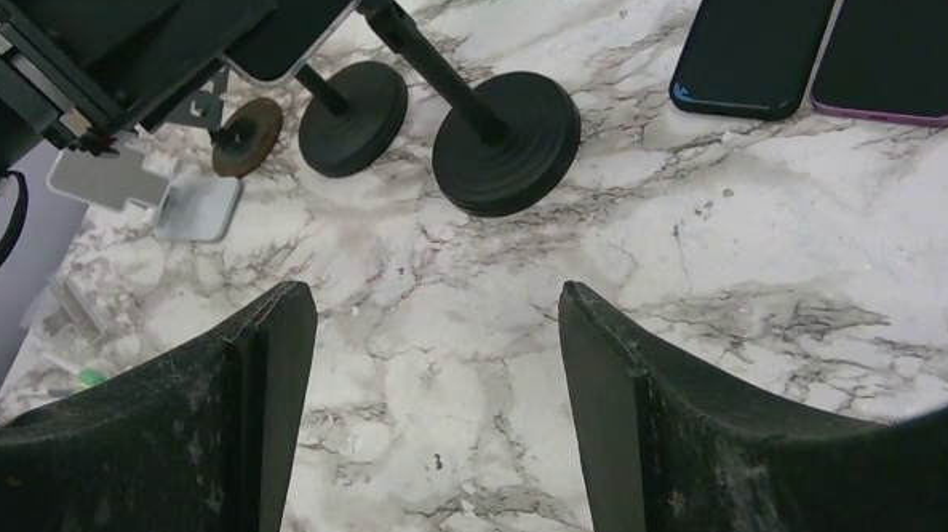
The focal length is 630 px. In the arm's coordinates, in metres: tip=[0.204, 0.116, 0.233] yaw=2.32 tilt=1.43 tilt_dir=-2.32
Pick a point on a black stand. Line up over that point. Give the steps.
Black stand: pixel (507, 142)
Where the gripper would land: (674, 449)
Offset right in the picture ~ -0.070 m
Offset up in the picture ~ 0.206 m
Picture right, in the arm's axes = (cos(yaw), sin(yaw)) = (cos(2.32), sin(2.32)) = (-0.681, 0.732)
Picture up, in the arm's axes = (-sin(yaw), cos(yaw)) = (-0.732, -0.681)
Move = offset right * picture right + offset up * picture up = -0.070 * (-0.681, 0.732) + 0.206 * (-0.732, -0.681) = (-0.103, -0.192) m
New position = tip + move = (0.204, 0.116) + (-0.103, -0.192) = (0.101, -0.076) m
Length of the move = sqrt((-0.103)**2 + (-0.192)**2) = 0.218 m
Already lined up (within 0.02 m)? 0.218 >= 0.02, so no
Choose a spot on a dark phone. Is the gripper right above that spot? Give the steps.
Dark phone: pixel (756, 35)
Where the gripper would land: (674, 449)
Offset right in the picture ~ 0.096 m
Offset up in the picture ~ 0.224 m
Picture right, in the arm's axes = (cos(yaw), sin(yaw)) = (cos(2.32), sin(2.32)) = (-0.681, 0.732)
Picture up, in the arm's axes = (-sin(yaw), cos(yaw)) = (-0.732, -0.681)
Move = offset right * picture right + offset up * picture up = 0.096 * (-0.681, 0.732) + 0.224 * (-0.732, -0.681) = (-0.229, -0.082) m
New position = tip + move = (0.204, 0.116) + (-0.229, -0.082) = (-0.025, 0.034) m
Length of the move = sqrt((-0.229)**2 + (-0.082)**2) = 0.243 m
Lined up (within 0.02 m)? 0.243 >= 0.02, so no
